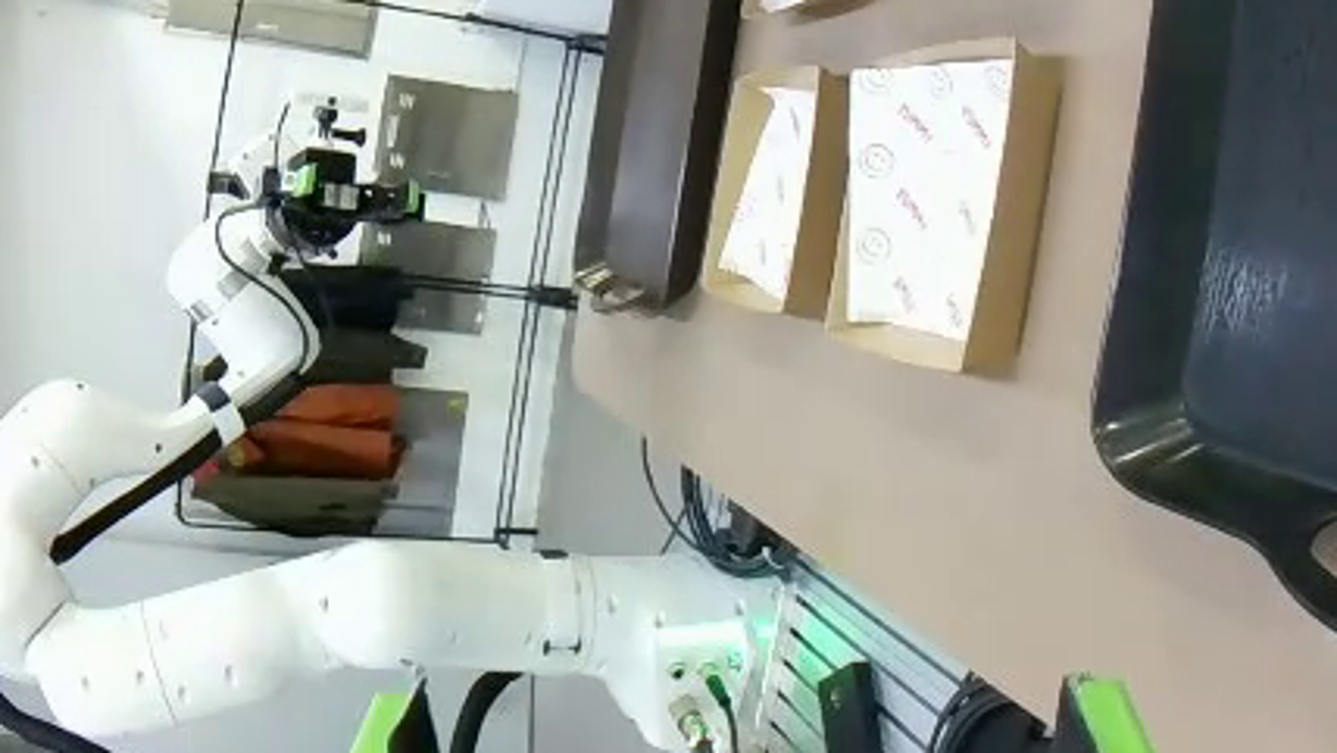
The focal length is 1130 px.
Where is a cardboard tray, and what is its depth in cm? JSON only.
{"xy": [820, 226], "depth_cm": 63.9}
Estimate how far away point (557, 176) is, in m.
4.382
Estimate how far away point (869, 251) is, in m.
0.568
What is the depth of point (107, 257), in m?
3.898
